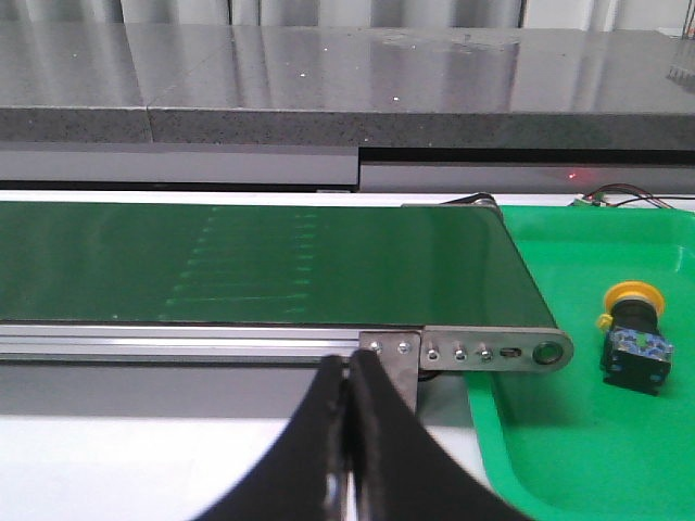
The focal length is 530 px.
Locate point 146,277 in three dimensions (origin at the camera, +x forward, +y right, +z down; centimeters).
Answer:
(33.3, -12.8, 1.7)

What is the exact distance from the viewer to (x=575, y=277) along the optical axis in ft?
1.475

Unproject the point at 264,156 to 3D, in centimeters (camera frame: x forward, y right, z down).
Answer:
(59.3, -9.7, -10.3)

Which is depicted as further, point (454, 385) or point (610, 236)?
point (610, 236)

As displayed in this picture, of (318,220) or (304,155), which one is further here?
(304,155)

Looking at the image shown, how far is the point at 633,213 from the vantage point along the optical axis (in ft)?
1.598

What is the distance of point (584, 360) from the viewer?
0.359m

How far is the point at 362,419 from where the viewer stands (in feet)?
0.284

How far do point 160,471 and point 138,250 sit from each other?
0.144m

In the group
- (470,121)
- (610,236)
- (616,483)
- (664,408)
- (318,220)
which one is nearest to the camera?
(616,483)

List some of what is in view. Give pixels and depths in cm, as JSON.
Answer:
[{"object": "green tray", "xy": [608, 457], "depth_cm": 29.1}, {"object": "button", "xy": [632, 345], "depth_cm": 32.9}, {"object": "green belt", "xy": [251, 266], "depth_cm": 34.3}]

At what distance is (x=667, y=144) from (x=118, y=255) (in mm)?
535

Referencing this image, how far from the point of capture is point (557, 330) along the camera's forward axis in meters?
0.282

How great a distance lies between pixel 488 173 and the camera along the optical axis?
596 mm

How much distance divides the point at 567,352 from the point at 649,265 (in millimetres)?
233

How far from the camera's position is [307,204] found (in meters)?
0.579

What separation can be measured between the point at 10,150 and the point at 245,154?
0.259 meters

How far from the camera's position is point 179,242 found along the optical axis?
370 mm
